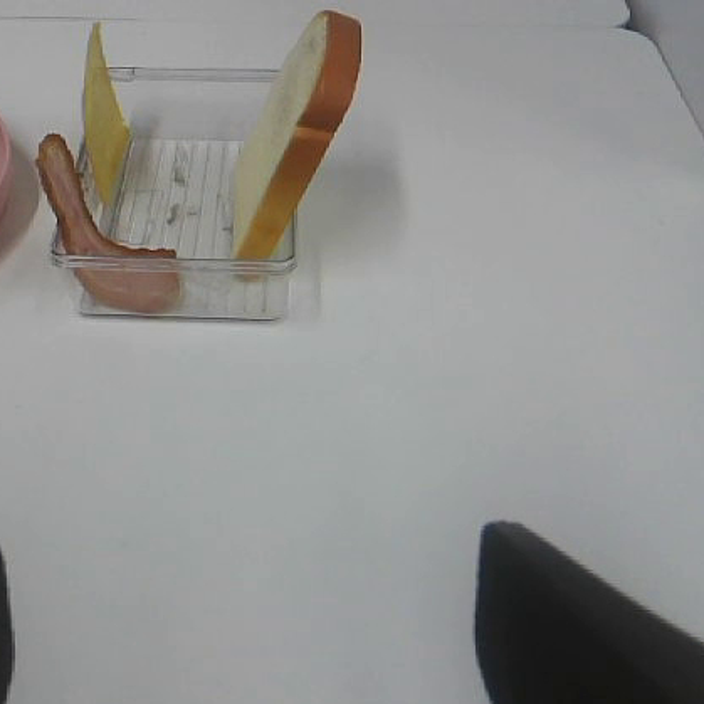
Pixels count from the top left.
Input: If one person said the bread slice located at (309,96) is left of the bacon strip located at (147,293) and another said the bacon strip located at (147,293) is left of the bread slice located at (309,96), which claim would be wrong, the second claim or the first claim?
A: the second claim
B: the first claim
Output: B: the first claim
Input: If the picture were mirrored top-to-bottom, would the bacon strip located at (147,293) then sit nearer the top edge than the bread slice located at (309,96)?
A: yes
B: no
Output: A: yes
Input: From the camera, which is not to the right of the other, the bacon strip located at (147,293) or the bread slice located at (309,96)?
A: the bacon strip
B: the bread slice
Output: A: the bacon strip
